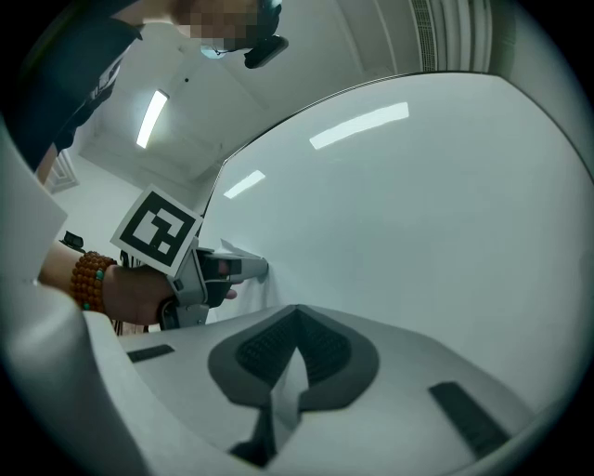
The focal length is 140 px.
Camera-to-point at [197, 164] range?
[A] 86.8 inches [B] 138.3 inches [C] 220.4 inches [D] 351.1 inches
[A] 86.8 inches
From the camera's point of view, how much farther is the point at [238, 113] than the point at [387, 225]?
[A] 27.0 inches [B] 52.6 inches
[B] 52.6 inches
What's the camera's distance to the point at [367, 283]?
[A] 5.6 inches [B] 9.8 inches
[A] 5.6 inches
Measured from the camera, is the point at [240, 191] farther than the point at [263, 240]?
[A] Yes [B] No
[A] Yes
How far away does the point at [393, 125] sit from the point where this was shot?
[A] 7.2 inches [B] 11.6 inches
[A] 7.2 inches
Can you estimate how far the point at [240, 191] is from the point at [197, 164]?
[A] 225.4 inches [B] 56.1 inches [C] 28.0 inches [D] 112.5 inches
[D] 112.5 inches
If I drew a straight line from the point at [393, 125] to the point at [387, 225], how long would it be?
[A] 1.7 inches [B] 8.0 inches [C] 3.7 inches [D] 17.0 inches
[B] 8.0 inches
